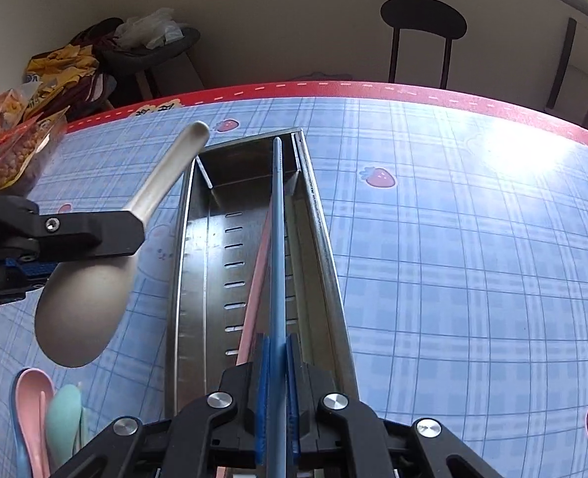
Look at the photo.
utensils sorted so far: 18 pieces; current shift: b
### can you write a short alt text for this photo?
robot grippers work over a table with a long metal tray and some colorful utensils.

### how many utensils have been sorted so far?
18 pieces

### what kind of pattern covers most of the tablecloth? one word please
plaid

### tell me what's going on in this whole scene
black grippers reach over a table covered with a patterned cloth, one at a pale spoon and another at a long thin stick above a metal tray. a few more utensils lie at the lower left, and there are chairs and some bags in the background.

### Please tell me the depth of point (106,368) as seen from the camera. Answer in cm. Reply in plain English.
18.3 centimeters, roughly.

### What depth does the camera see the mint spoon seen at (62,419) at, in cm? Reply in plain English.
Roughly 14.1 centimeters from the viewpoint.

